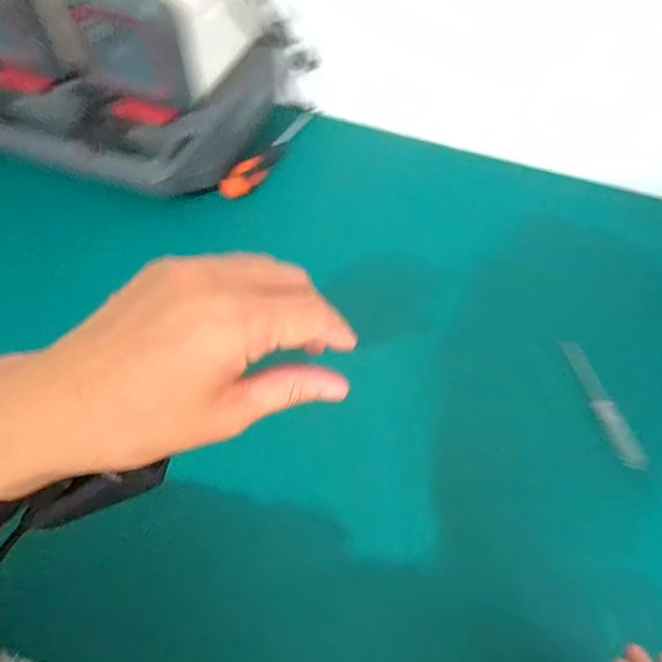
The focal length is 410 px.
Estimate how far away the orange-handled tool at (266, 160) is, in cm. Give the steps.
Edge pixels: (218, 192), (315, 112)
Actual size across the line of sight ≈ 13.5 cm
Apparent size = √((315 - 218)² + (192 - 112)²) = 126 px
Depth = focal length × actual size / apparent size = 410 × 13.5 / 126 = 43.9 cm
